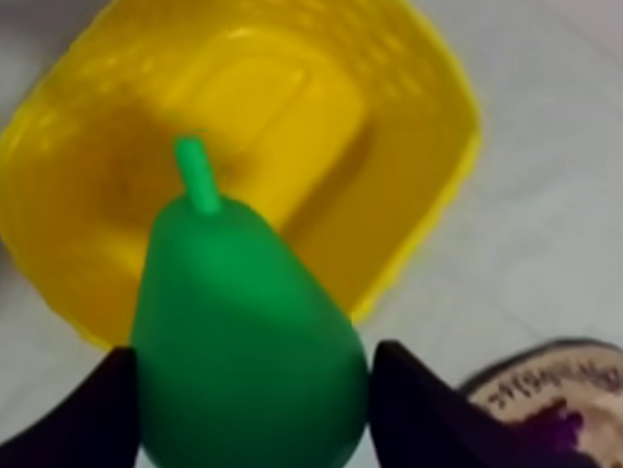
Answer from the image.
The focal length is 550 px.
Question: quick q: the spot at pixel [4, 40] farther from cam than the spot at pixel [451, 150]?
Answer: Yes.

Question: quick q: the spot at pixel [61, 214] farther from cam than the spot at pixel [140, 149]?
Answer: No.

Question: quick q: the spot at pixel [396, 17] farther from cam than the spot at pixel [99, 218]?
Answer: No.

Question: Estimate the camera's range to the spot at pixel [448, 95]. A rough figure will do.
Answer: About 292 mm.

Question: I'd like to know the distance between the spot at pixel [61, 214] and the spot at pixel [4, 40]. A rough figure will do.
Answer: About 169 mm.

